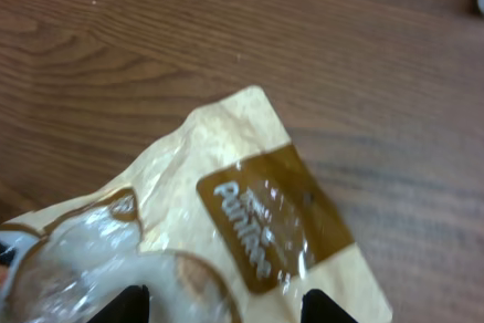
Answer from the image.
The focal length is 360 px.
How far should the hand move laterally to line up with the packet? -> 0.9 centimeters left, approximately.
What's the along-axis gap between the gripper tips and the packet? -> 9.8 centimeters more.
